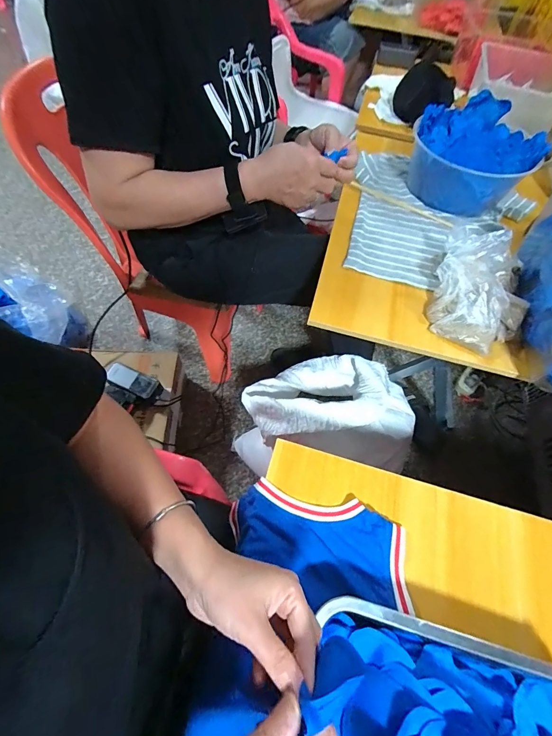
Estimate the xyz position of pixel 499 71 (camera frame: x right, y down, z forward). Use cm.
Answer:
(80.0, -106.8, 115.0)

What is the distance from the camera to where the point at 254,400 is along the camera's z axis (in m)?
0.696

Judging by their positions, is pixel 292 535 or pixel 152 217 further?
pixel 152 217

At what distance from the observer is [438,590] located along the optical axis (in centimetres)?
37.2

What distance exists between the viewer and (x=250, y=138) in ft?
1.843

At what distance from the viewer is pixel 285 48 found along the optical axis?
61.62 inches

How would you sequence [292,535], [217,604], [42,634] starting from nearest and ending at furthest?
[42,634] → [217,604] → [292,535]

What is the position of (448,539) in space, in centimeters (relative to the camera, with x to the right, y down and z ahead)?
(20.4, 20.2, 40.2)

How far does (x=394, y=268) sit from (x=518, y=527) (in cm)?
41.7

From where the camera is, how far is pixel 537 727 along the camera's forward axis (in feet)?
1.028

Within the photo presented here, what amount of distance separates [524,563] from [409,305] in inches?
14.43

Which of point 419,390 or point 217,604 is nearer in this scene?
point 217,604

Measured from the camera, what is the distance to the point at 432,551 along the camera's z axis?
393 mm

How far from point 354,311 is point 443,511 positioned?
11.76 inches

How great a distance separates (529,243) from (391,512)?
0.511 metres

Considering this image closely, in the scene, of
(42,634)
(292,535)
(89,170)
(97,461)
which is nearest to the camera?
(42,634)

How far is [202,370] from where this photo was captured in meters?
1.089

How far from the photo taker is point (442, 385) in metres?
0.995

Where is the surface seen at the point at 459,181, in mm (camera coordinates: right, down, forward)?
(365, -374, 648)

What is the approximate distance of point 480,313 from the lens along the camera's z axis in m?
0.499

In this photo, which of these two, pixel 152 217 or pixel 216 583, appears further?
pixel 152 217

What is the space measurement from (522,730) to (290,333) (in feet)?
3.272

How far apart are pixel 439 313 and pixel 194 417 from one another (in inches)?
29.01
